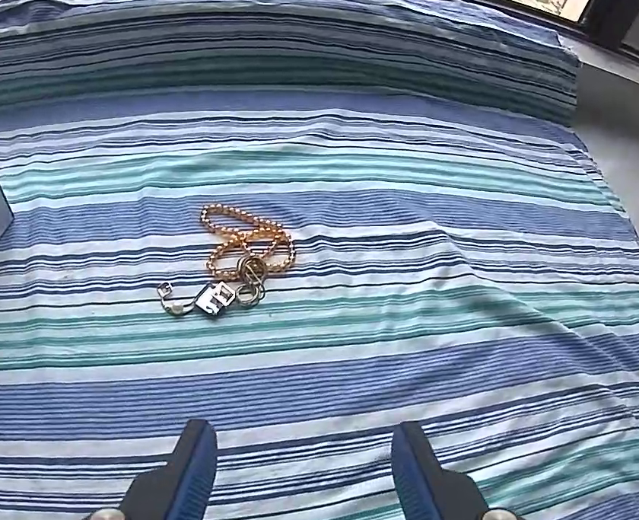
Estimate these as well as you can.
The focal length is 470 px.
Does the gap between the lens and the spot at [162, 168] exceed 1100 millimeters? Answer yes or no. no
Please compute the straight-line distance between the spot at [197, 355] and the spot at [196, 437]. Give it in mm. 295 millimeters
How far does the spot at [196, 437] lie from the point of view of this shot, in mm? 103 millimeters
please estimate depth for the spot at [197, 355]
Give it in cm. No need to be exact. 39 centimeters
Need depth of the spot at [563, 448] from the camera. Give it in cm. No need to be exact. 39 centimeters
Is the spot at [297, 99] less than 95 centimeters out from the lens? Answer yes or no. yes
